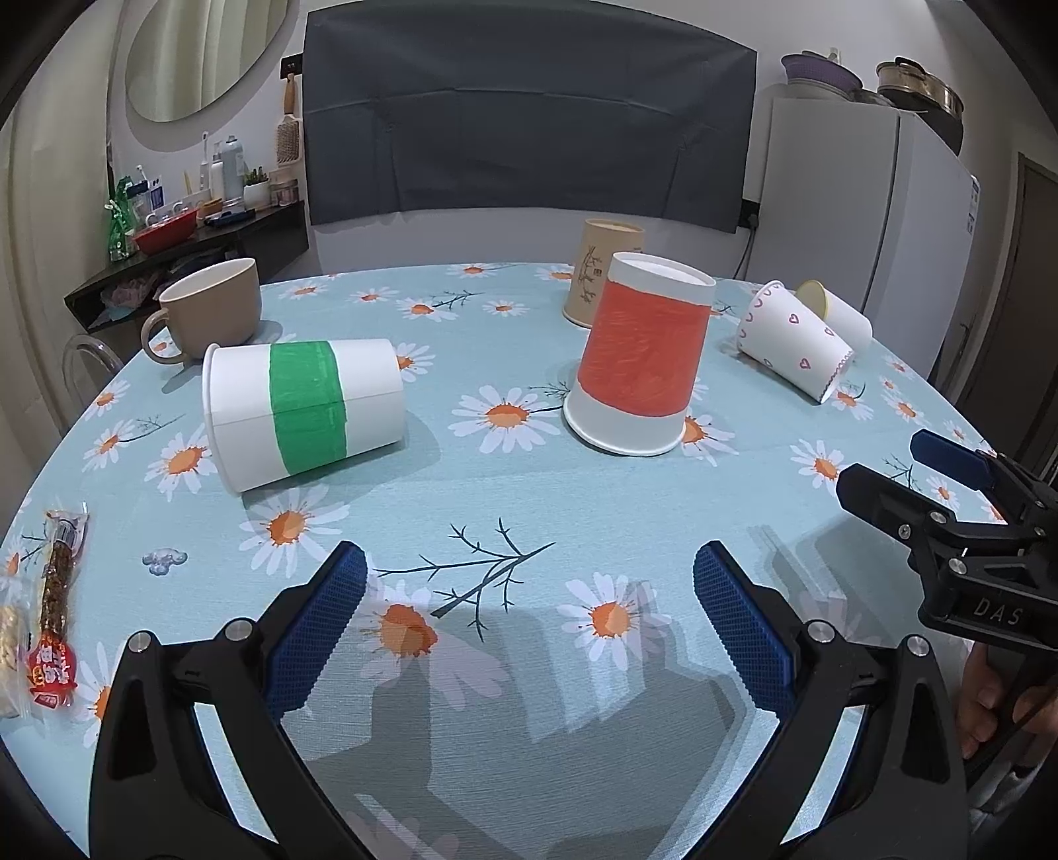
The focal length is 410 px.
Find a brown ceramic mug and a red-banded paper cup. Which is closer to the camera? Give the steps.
Brown ceramic mug: pixel (211, 307), depth ≈ 24.4 cm
Red-banded paper cup: pixel (638, 364), depth ≈ 18.5 cm
Compare the depths: 18.5 < 24.4
Answer: red-banded paper cup
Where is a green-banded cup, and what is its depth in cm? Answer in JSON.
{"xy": [305, 411], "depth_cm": 15.2}
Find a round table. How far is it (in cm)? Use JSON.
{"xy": [529, 502], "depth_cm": 18.2}
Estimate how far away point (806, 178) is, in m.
0.713
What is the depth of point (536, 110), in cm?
73.4
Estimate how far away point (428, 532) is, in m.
0.165
